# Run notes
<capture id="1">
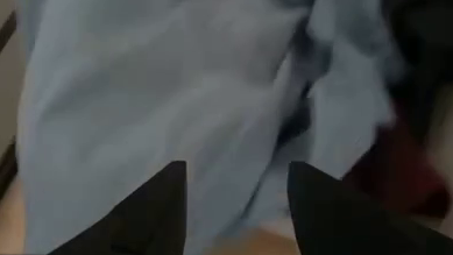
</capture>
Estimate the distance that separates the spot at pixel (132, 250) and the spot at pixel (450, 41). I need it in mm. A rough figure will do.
approx 297 millimeters

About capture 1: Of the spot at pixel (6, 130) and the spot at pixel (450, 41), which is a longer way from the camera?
The spot at pixel (6, 130) lies farther out.

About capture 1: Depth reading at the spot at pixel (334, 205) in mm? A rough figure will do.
Depth: 80 millimeters.

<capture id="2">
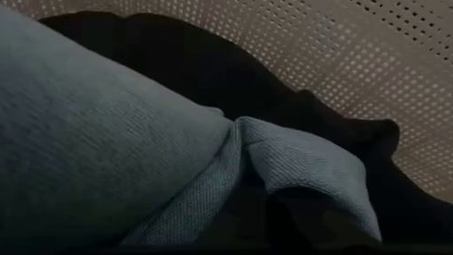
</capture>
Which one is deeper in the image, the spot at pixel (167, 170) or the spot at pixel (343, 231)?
The farther one is the spot at pixel (167, 170).

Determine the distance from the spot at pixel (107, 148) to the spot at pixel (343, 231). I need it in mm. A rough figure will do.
Best guess: 65 millimeters.

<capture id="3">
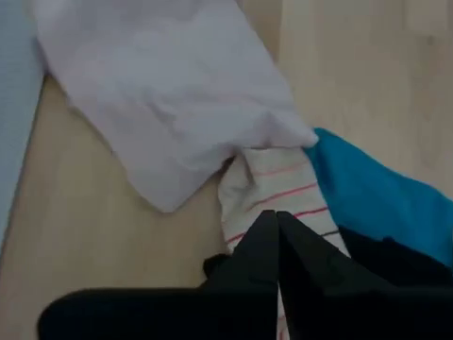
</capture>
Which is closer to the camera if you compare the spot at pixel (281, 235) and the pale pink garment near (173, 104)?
The closer one is the spot at pixel (281, 235).

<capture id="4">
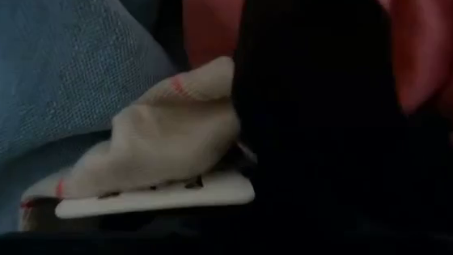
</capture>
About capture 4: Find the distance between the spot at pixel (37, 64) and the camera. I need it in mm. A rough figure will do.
Its depth is about 112 millimeters.

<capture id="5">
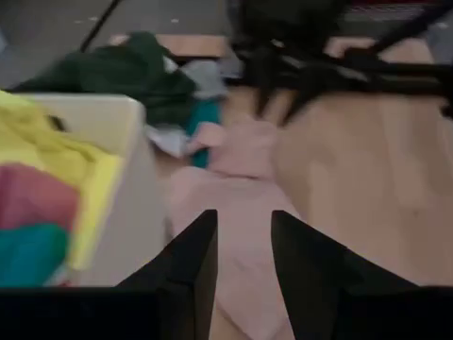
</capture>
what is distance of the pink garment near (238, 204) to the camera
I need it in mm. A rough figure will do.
Roughly 464 millimeters.

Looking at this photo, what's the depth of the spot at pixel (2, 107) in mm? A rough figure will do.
The depth is 318 millimeters.

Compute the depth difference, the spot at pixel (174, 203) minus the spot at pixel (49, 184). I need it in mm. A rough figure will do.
147 millimeters behind.

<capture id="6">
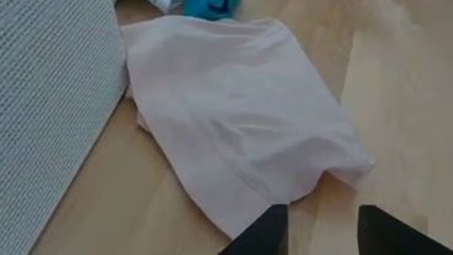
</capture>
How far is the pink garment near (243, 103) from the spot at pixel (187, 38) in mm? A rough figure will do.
The distance is about 101 millimeters.

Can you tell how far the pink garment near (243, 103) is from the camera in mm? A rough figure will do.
That's 372 millimeters.

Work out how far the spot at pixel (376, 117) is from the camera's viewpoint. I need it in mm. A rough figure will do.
Depth: 359 millimeters.

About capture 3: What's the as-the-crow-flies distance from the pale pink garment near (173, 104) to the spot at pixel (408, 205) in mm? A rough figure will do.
Straight line: 206 millimeters.

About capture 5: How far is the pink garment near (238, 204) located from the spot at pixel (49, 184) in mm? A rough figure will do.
Roughly 260 millimeters in a straight line.

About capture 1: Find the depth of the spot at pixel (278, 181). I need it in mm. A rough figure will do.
Around 234 millimeters.

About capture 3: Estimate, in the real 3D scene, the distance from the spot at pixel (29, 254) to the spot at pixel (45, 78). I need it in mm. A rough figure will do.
It comes to 152 millimeters.

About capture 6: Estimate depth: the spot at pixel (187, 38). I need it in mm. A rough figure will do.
424 millimeters.

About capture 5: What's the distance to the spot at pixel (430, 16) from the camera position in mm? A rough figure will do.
484 millimeters, roughly.

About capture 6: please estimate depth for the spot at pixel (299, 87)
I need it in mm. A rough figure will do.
The spot at pixel (299, 87) sits about 393 millimeters away.

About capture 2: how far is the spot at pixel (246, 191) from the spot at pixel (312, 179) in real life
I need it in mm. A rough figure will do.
Somewhere around 21 millimeters.

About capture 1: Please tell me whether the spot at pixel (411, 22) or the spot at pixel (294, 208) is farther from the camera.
The spot at pixel (411, 22), by depth.

